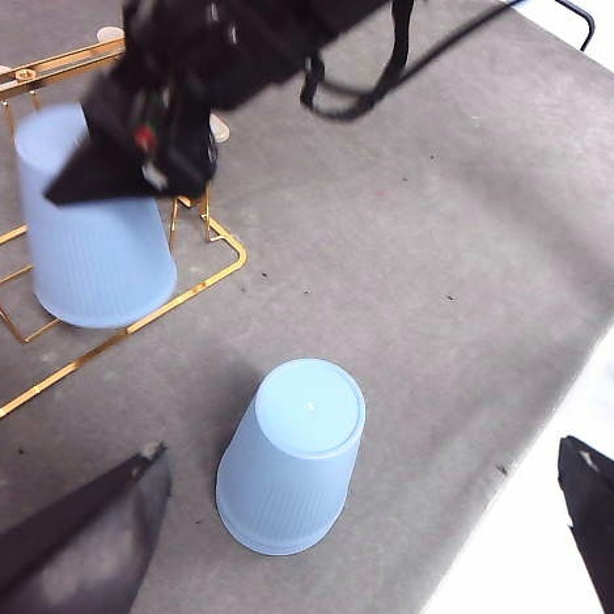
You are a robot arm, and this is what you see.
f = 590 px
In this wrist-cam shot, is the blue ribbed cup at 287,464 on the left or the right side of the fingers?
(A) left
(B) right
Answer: A
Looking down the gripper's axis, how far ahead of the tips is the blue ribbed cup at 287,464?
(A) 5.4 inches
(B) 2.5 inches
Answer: A
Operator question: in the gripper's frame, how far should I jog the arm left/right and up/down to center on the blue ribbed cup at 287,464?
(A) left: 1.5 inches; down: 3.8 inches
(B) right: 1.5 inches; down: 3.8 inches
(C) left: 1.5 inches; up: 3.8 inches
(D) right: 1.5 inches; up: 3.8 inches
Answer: A
